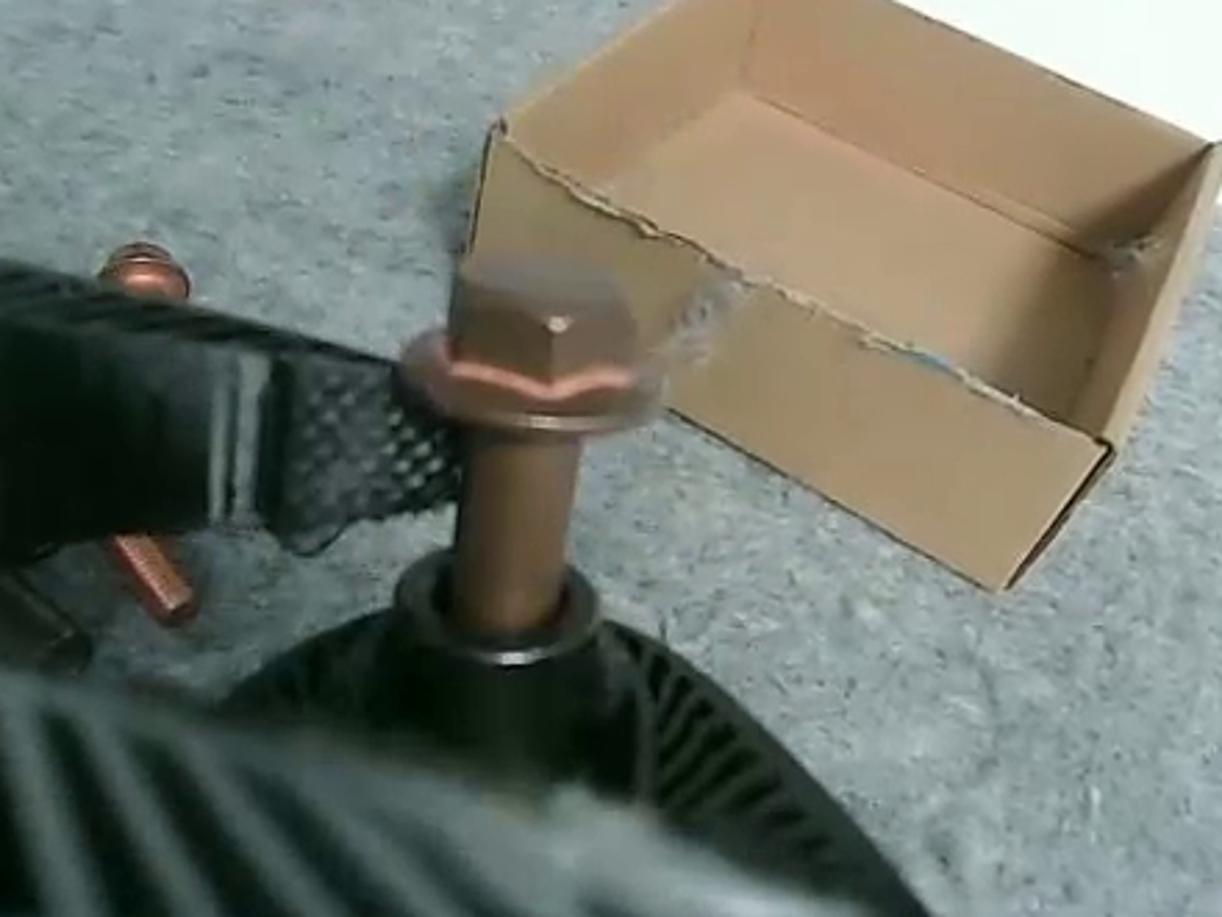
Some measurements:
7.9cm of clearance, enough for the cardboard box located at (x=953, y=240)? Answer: nope
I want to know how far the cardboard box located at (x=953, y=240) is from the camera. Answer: about 37.1cm
